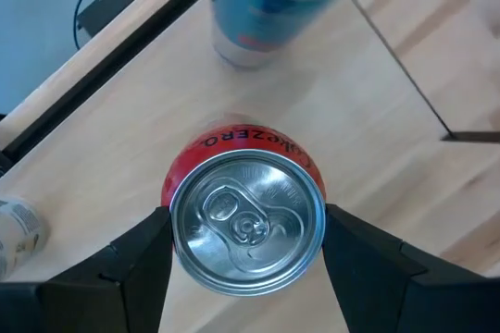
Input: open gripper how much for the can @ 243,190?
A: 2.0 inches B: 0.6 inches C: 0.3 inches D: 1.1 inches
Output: A
